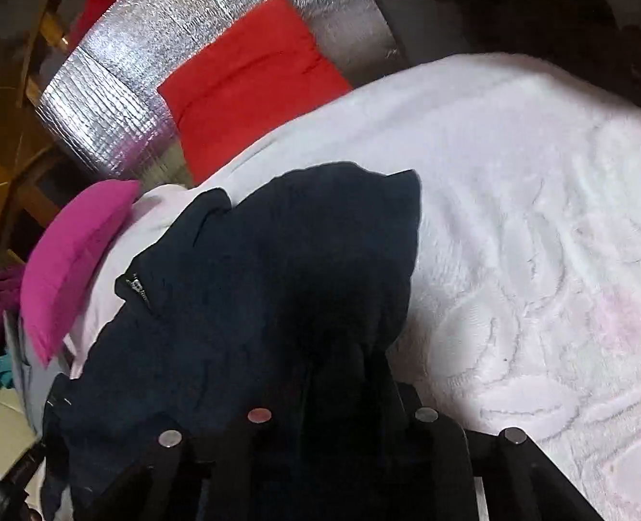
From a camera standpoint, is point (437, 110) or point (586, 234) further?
point (437, 110)

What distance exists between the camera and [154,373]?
205 millimetres

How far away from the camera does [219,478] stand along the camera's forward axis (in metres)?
0.05

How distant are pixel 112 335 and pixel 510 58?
0.63m

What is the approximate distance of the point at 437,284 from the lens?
147mm

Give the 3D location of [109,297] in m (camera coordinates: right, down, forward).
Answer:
(-0.377, 0.057, 0.427)

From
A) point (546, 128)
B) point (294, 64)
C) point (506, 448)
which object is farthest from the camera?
point (294, 64)

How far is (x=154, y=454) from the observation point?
0.06 metres

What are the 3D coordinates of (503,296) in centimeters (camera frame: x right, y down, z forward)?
(8.8, 1.6, 12.3)

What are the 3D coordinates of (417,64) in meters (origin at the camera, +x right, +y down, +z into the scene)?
(0.249, -0.534, 0.638)

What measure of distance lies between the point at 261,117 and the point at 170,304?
41.3 cm

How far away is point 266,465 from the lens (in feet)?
0.20

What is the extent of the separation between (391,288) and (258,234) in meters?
0.11

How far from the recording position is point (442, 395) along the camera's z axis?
4.48 inches

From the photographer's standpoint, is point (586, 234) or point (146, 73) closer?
point (586, 234)

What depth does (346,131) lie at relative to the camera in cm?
32.9

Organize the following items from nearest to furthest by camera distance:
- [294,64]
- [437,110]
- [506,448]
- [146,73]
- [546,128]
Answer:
[506,448]
[546,128]
[437,110]
[294,64]
[146,73]

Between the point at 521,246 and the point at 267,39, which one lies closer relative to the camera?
the point at 521,246

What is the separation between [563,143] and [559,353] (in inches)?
6.33

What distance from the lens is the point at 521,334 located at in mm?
108

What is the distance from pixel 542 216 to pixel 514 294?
5.5 centimetres

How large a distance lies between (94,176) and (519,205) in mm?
1097

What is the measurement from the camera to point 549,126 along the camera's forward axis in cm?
16.8
